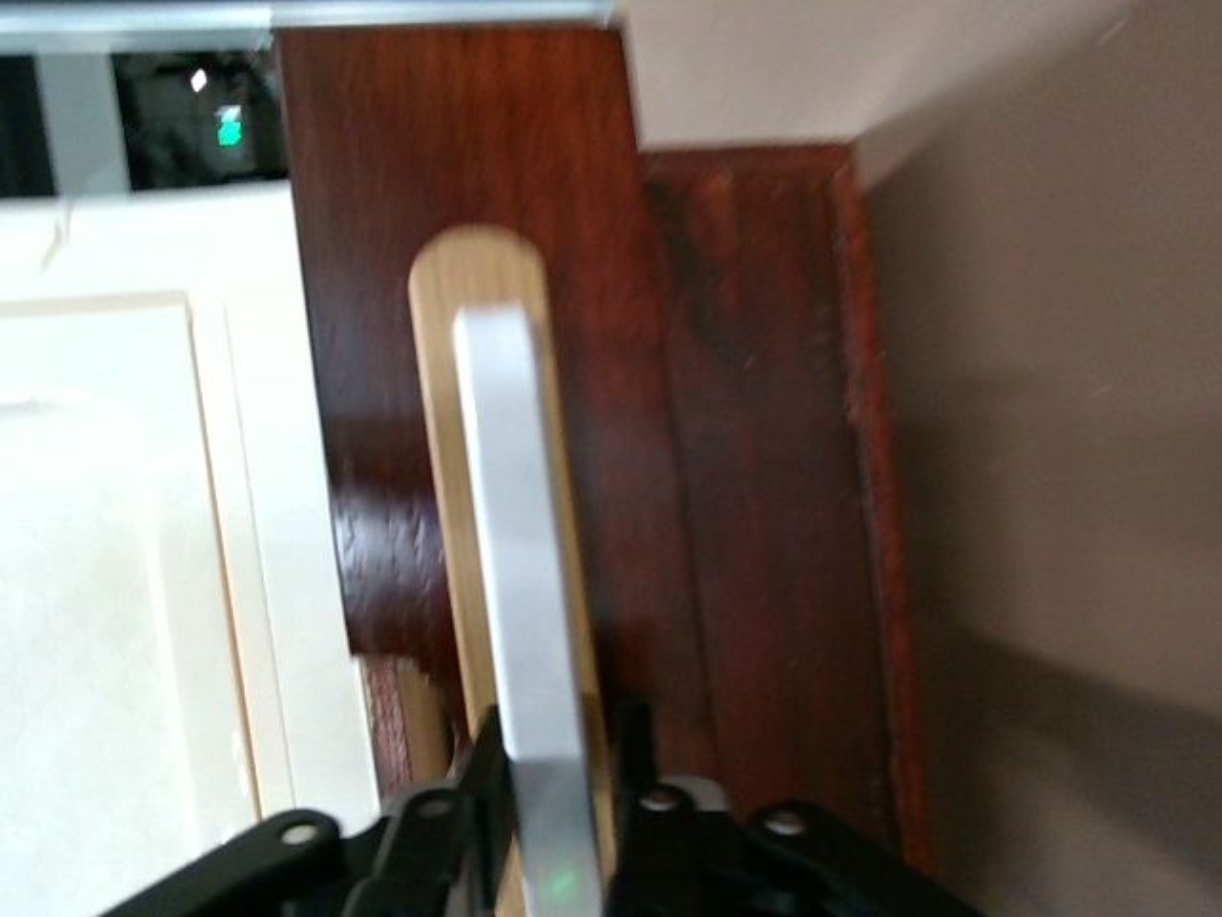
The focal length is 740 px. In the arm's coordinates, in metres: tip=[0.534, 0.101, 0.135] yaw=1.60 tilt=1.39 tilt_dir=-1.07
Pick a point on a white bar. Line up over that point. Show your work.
White bar: pixel (518, 556)
Going straight down, the gripper lands at: (661, 687)
Error right in the picture ≈ 0.000 m
Error up in the picture ≈ 0.046 m
Picture right, in the arm's axes = (cos(yaw), sin(yaw)) = (cos(1.60), sin(1.60)) = (-0.029, 1.000)
Picture up, in the arm's axes = (-sin(yaw), cos(yaw)) = (-1.000, -0.029)
Move = error right × picture right + error up × picture up = 0.000 × (-0.029, 1.000) + 0.046 × (-1.000, -0.029) = (-0.046, -0.001) m
Target = tip + move = (0.534, 0.101) + (-0.046, -0.001) = (0.488, 0.100) m
Length of the move = √((-0.046)² + (-0.001)²) = 0.046 m
Lined up to begin with (within 0.02 m)? 0.046 ≥ 0.02, so no
